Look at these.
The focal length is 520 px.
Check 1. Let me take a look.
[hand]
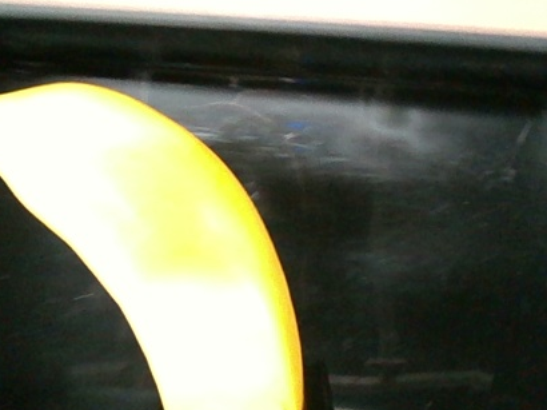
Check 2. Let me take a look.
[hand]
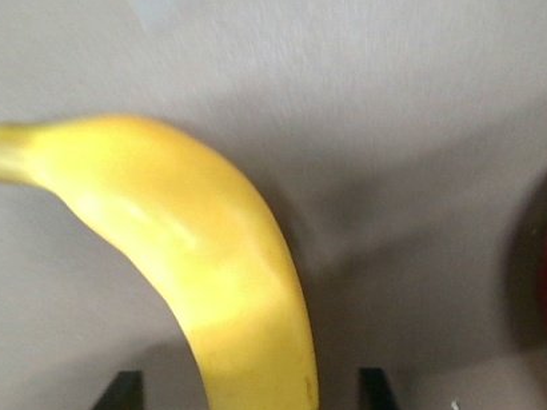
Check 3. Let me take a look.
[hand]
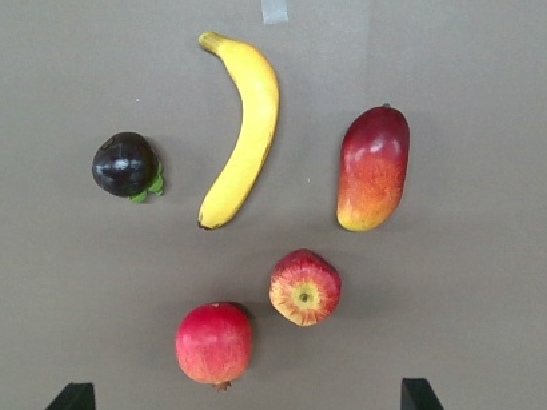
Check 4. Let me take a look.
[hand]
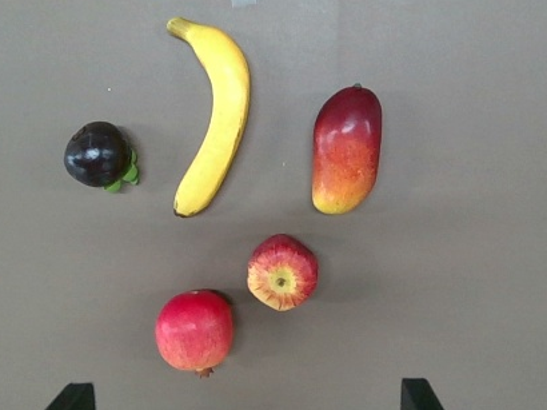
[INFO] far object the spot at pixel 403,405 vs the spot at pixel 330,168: spot at pixel 330,168
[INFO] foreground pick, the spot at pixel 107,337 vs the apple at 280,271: apple at 280,271
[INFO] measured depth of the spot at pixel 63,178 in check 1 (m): 0.10
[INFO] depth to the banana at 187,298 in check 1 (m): 0.10
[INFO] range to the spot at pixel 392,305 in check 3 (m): 0.54
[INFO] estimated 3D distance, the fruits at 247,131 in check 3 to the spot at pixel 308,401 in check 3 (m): 0.30
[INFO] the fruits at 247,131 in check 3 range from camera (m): 0.49
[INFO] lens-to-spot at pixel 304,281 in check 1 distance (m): 0.25
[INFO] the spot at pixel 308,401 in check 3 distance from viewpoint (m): 0.57
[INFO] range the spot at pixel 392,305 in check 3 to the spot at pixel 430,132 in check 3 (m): 0.18
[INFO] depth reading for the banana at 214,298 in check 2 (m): 0.14
